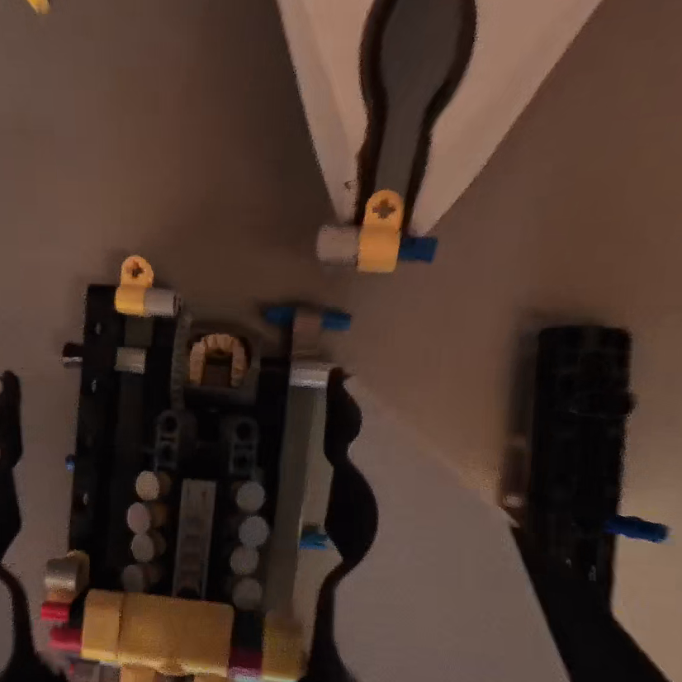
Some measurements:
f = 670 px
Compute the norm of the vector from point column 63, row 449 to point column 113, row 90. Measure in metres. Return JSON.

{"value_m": 0.109}

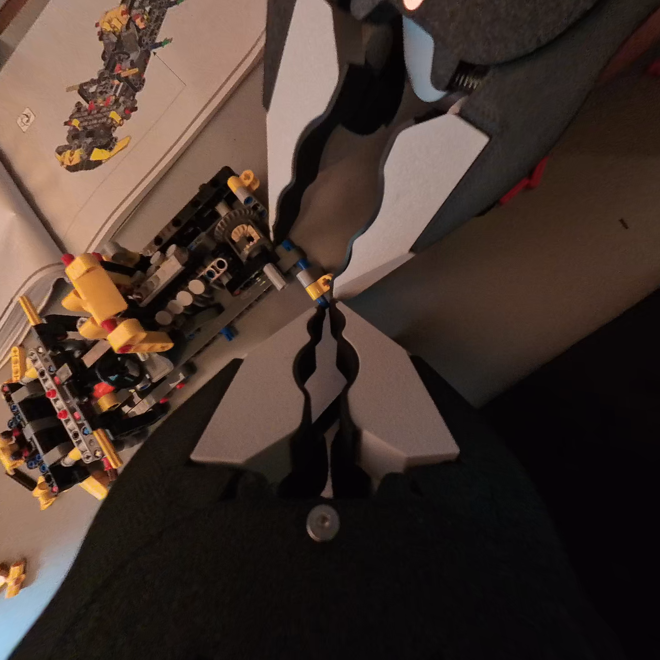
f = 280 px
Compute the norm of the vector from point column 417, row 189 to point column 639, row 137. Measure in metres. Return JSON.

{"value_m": 0.131}

